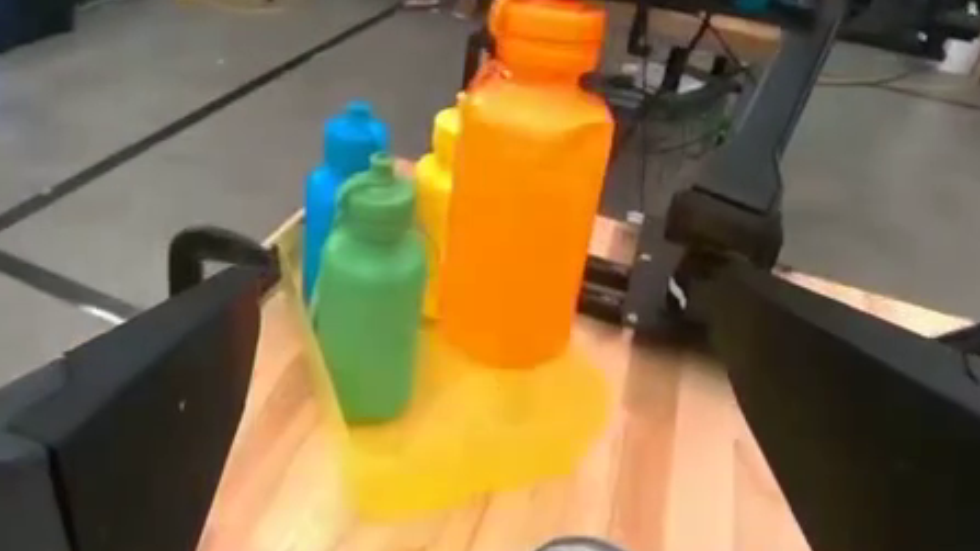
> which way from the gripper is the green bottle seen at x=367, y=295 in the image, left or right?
Left
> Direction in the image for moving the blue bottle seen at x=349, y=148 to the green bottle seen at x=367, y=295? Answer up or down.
Down
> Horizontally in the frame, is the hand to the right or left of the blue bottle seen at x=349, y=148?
Right
